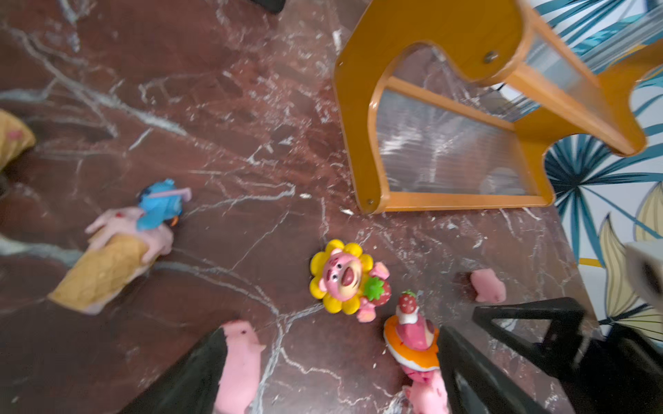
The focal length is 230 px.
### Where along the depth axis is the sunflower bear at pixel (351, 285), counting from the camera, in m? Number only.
0.189

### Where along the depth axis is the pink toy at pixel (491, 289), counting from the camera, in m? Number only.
0.300

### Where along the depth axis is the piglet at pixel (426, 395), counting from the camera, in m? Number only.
0.202

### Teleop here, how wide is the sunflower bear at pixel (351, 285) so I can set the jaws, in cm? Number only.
6.6

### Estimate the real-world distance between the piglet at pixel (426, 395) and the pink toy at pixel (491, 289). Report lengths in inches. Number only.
6.6

